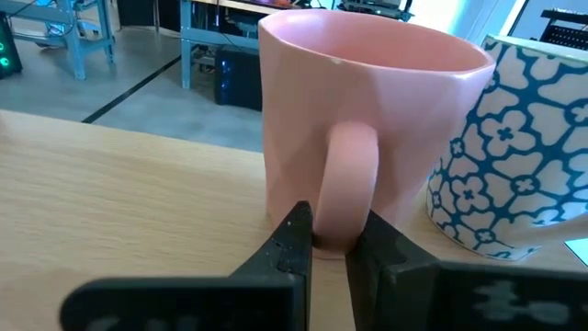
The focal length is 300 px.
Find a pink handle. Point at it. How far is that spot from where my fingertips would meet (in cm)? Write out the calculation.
Where the fingertips would meet: pixel (322, 217), depth ~ 10.9 cm
Pink handle: pixel (347, 187), depth ~ 8.2 cm
Ahead = object depth - fingertip depth = 8.2 - 10.9 = -2.7 cm
Right of the fingertips ~ 0.4 cm
Down from the fingertips ~ -1.3 cm
Total distance = sqrt(ahead**2 + right**2 + down**2) = sqrt((-2.7)**2 + 0.4**2 + (-1.3)**2) = 3.0 cm
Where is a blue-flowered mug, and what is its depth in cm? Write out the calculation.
Position in the image: (507, 189)
Opposite edges: (507, 37), (507, 259)
Span in the image = 259 - 37 = 222 px
Real span ~ 11.4 cm
Depth = focal length * real span / span in the image = 300 * 11.4 / 222 = 15.4 cm
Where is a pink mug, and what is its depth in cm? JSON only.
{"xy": [374, 81], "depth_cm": 8.6}
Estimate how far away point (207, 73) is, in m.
3.057
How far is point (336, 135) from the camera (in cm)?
9.0
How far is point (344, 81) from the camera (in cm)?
8.8
